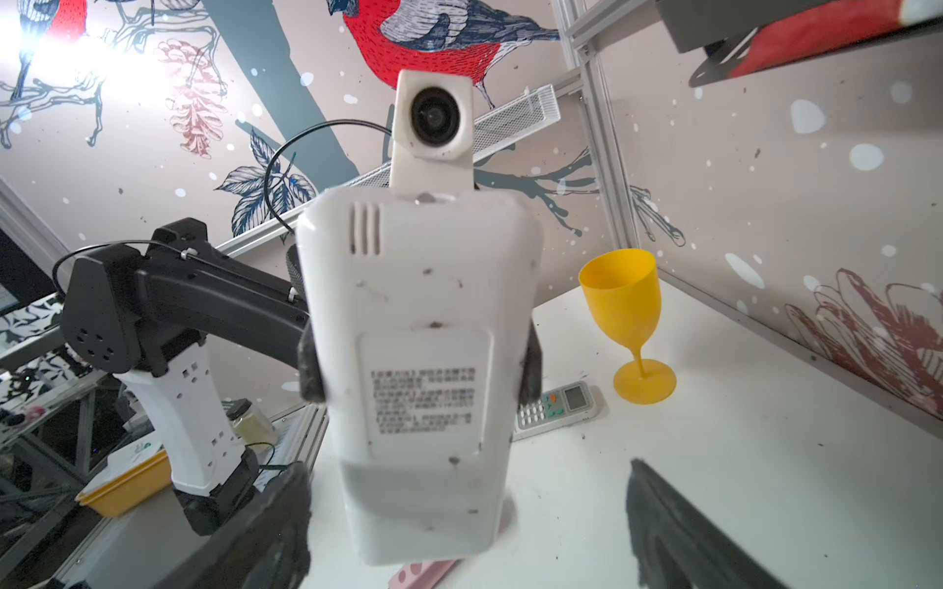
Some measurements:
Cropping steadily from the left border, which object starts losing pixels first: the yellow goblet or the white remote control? the white remote control
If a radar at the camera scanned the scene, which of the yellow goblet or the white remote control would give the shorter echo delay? the white remote control
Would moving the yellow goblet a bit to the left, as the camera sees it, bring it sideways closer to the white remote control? yes
